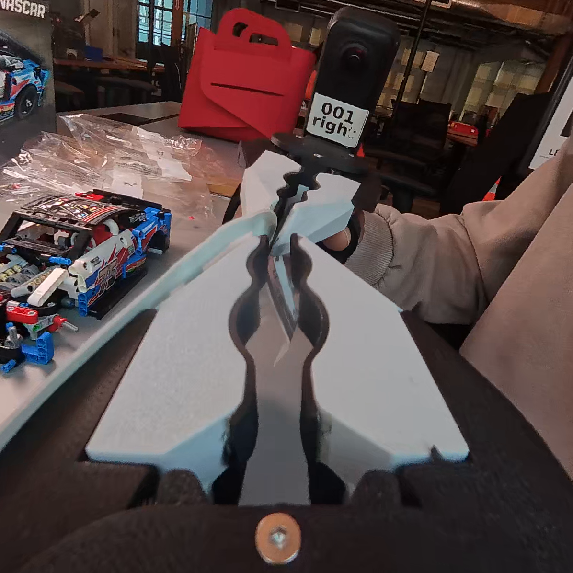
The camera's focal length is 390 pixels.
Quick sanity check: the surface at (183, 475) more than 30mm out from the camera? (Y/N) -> Y
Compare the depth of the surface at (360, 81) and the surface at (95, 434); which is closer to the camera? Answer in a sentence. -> Of the surface at (360, 81) and the surface at (95, 434), the shallower in depth is the surface at (95, 434).
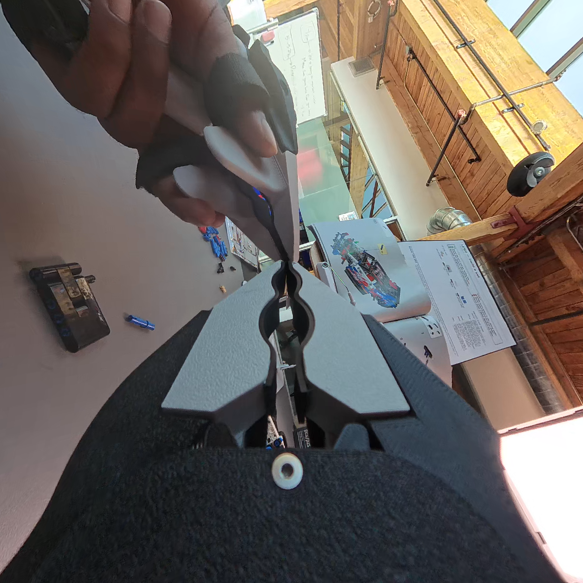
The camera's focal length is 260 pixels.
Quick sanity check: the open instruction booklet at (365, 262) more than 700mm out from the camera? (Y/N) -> N
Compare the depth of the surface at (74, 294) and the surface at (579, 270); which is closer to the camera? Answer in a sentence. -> Of the surface at (74, 294) and the surface at (579, 270), the shallower in depth is the surface at (74, 294).
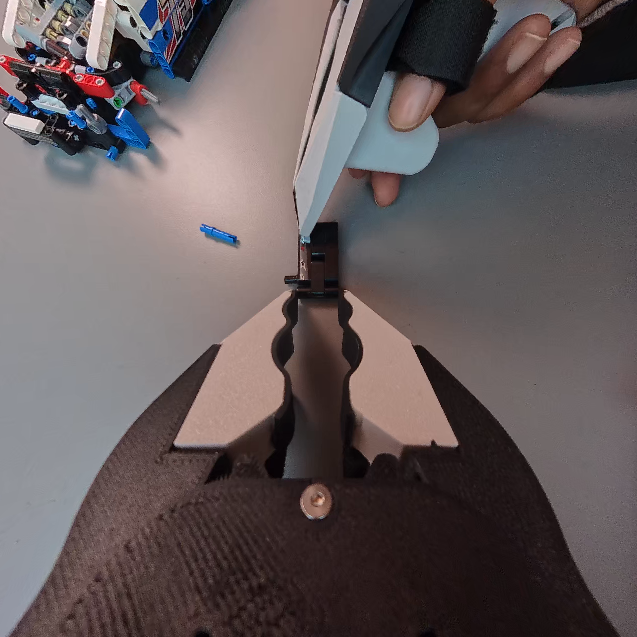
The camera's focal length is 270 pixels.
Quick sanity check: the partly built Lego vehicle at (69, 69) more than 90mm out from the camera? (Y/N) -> Y
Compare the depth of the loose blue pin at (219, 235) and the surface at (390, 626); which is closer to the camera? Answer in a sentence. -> Of the loose blue pin at (219, 235) and the surface at (390, 626), the shallower in depth is the surface at (390, 626).
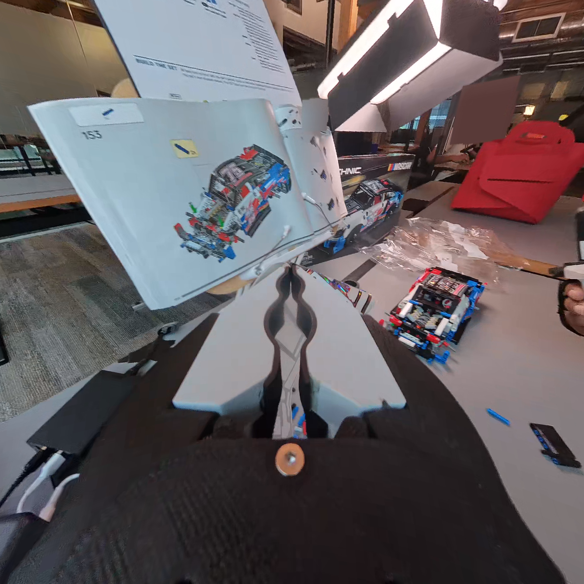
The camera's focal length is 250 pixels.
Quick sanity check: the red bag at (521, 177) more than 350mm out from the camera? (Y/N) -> Y
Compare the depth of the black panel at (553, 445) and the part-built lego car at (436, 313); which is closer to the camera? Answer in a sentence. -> Of the black panel at (553, 445) and the part-built lego car at (436, 313), the shallower in depth is the black panel.
